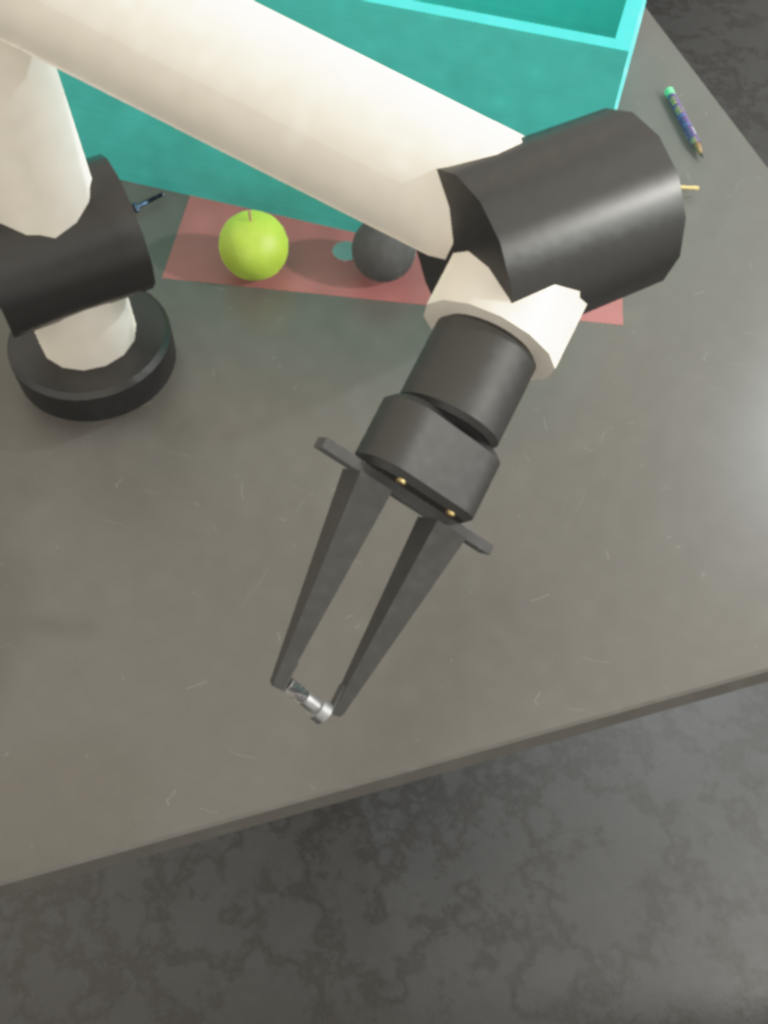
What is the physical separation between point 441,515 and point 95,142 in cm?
60.4

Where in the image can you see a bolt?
(310, 702)

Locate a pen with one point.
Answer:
(683, 120)

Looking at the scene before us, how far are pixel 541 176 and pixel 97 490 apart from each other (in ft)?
1.384

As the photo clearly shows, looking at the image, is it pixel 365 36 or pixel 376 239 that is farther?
pixel 376 239

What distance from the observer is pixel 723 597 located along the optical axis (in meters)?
0.681

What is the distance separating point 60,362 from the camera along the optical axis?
0.732 meters

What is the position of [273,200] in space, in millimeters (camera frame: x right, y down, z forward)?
(-103, -290, 873)

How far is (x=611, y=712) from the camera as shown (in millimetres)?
633

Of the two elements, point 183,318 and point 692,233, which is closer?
point 183,318

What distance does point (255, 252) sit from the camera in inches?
31.39

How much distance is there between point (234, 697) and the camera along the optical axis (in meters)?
0.633

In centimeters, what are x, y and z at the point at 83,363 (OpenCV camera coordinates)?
(-23.4, -11.6, 73.0)

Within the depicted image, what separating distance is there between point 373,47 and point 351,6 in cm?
3.3

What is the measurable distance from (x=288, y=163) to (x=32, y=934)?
105.8cm

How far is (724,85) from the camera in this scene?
7.033ft

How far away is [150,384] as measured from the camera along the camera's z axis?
29.52 inches

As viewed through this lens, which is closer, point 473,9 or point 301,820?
point 473,9

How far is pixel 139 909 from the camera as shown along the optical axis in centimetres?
119.0
